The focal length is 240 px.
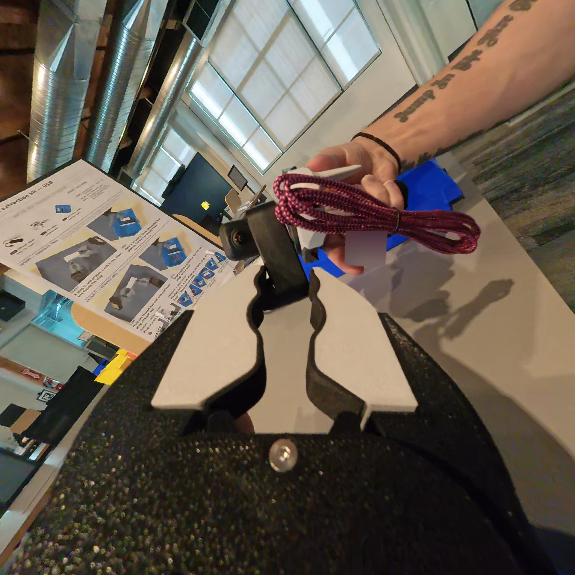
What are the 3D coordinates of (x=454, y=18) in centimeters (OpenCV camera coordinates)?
(227.3, -366.8, 328.4)

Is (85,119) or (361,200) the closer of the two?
(361,200)

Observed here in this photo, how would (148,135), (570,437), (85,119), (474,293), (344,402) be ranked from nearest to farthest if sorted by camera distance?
(344,402)
(570,437)
(474,293)
(85,119)
(148,135)

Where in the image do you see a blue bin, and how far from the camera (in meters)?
(429, 199), 0.346 meters

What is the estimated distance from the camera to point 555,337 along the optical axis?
0.195 meters

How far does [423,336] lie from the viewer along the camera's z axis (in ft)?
0.906

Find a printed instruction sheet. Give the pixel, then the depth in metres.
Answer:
[93,242], 0.514 metres

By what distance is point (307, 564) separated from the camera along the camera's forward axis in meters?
0.037

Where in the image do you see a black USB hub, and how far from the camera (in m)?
[273, 246], 0.139 m

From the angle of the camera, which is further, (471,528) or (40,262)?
(40,262)

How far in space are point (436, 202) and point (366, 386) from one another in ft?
1.222

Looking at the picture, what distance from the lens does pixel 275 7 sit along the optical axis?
371.4 centimetres

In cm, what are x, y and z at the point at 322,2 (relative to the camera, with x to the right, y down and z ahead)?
(51.3, -422.8, 357.6)

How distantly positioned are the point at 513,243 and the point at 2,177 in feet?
17.810

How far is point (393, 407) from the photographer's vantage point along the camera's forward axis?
62mm

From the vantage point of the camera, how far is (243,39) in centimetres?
406.3

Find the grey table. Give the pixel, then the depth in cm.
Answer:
[466,326], 24.8 cm

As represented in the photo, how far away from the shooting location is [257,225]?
138mm

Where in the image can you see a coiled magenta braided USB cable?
(373, 221)

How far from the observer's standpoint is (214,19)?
336.7cm

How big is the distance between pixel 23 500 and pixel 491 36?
2.436m

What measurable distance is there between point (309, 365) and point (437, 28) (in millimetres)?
5360
